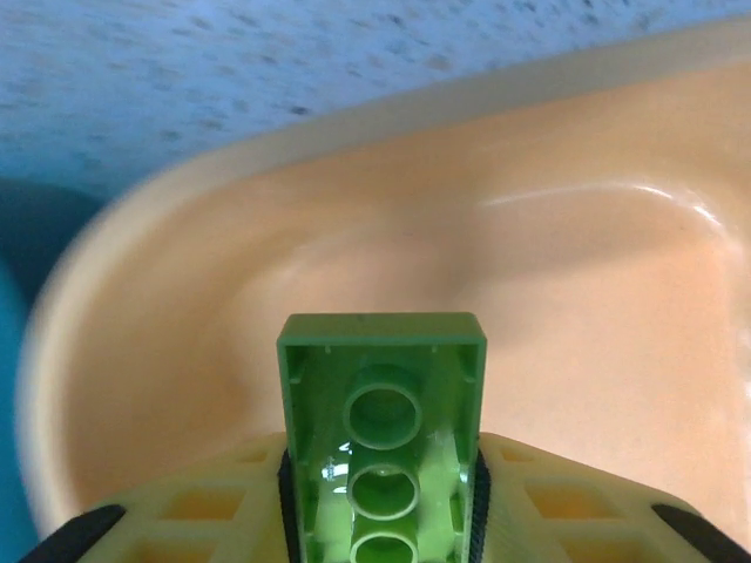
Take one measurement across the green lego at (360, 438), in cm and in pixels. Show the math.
Actual size: about 3.2 cm
Edges: (288, 438), (477, 438)
Apparent size = 477 - 288 = 189 px
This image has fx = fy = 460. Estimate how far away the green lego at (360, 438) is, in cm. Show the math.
Depth = focal length * actual size / apparent size = 460 * 3.2 / 189 = 7.8 cm
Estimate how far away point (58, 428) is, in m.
0.076
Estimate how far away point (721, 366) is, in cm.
12.1
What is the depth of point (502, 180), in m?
0.112
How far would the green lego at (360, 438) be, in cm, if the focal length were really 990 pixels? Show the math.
Depth = focal length * actual size / apparent size = 990 * 3.2 / 189 = 16.8 cm
